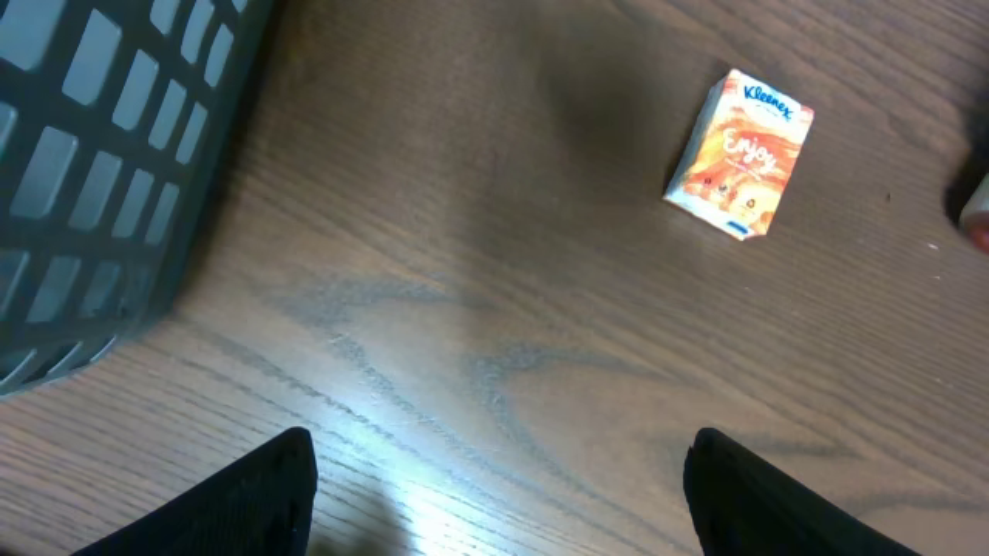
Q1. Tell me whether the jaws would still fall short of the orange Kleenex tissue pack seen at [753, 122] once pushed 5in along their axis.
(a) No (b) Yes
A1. b

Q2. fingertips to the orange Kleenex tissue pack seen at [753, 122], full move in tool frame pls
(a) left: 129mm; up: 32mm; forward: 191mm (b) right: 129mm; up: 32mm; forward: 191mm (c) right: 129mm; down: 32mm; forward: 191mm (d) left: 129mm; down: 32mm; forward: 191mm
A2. b

